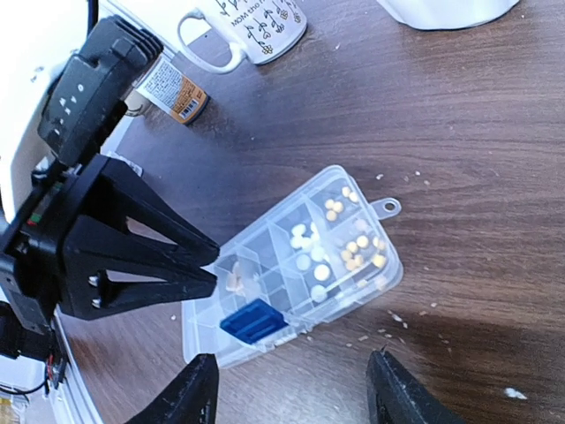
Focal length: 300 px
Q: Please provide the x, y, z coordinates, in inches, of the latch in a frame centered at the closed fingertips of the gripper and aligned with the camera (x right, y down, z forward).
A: (-0.6, -0.3, 1.1)
